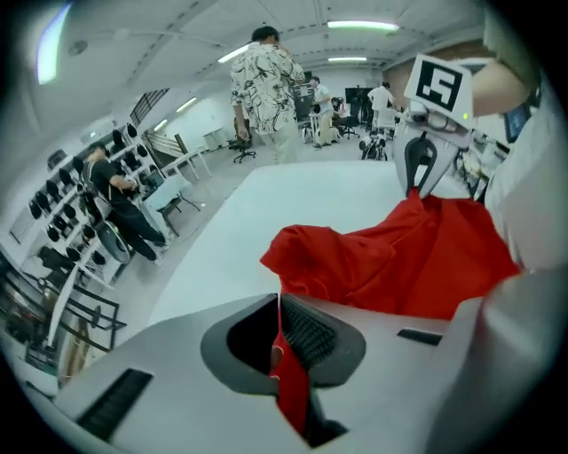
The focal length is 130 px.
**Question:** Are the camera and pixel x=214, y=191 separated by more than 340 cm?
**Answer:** nope

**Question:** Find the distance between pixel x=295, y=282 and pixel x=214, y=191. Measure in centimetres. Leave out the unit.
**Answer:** 270.3

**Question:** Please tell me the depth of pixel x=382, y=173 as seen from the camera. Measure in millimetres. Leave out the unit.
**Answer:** 285

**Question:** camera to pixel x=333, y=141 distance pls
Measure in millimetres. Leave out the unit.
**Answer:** 3130

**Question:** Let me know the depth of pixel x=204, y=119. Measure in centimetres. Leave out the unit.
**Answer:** 402.5

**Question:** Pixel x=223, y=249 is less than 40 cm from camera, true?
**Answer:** yep

